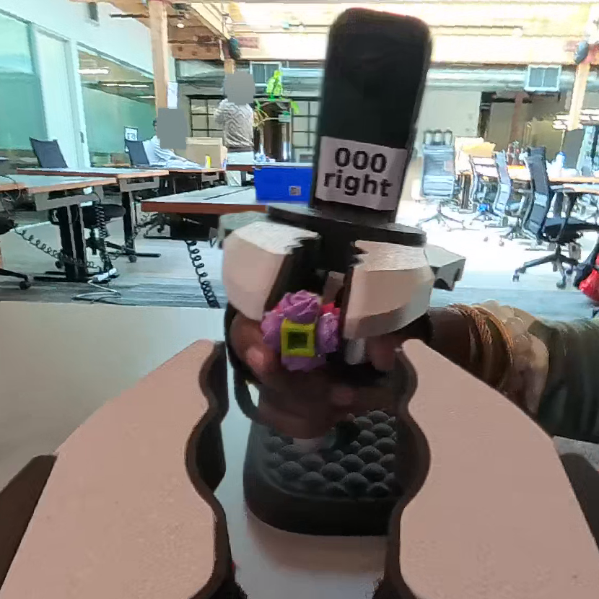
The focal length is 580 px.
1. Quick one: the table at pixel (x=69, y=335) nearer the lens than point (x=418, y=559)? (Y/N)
N
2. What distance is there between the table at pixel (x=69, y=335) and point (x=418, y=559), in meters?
0.643
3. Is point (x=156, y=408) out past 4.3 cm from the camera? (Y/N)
Y
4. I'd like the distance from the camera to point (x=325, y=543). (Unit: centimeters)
28.1
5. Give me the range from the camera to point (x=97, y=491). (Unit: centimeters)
8.3
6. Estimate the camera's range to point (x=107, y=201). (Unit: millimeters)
4760
